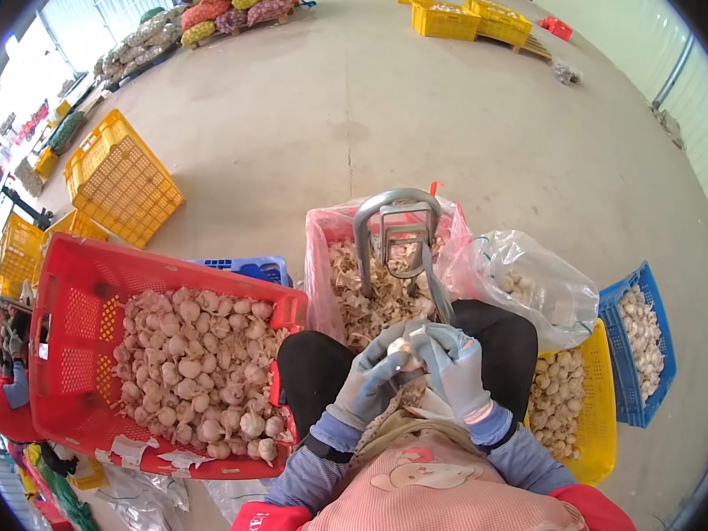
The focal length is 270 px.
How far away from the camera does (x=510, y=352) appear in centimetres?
40.3

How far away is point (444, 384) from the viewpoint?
11.90 inches

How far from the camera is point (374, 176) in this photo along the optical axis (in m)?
1.087

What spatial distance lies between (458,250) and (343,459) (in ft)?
1.797

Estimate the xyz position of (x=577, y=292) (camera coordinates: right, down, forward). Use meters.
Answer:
(0.532, 0.059, 0.482)

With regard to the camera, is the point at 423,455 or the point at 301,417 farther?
the point at 301,417

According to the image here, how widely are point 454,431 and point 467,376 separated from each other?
15.5 cm

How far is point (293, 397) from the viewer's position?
1.383ft

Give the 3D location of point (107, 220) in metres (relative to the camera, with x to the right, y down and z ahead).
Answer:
(-0.949, -0.186, 0.711)

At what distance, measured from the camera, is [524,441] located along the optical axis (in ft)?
0.825

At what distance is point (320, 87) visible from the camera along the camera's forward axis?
1312mm

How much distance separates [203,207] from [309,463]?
3.711 ft

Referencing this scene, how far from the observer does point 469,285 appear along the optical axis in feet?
2.083

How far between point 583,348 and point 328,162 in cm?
122.4

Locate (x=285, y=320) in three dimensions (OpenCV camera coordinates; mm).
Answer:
(-147, 117, 562)

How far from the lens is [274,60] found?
1.315m

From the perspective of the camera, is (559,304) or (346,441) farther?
(559,304)

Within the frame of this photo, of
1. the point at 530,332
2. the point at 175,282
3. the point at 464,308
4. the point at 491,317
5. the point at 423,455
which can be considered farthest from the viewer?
the point at 464,308

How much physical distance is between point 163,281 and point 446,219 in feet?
2.361

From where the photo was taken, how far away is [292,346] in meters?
0.448

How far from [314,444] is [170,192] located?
3.699ft

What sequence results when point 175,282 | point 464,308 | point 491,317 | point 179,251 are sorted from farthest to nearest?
point 179,251 > point 464,308 > point 175,282 > point 491,317

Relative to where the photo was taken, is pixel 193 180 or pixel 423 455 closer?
pixel 423 455
